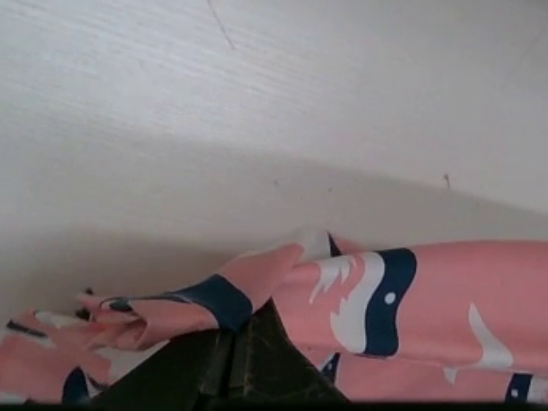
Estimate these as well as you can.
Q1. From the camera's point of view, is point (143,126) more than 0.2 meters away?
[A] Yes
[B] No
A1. A

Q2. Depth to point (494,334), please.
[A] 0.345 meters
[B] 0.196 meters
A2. A

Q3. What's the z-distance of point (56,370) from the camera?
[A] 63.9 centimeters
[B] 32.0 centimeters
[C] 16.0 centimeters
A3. B

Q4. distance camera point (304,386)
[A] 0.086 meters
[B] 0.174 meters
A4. A

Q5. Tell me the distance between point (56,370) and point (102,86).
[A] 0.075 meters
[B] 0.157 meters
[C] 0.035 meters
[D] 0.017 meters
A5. B

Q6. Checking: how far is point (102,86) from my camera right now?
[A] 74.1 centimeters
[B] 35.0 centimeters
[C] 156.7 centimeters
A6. B

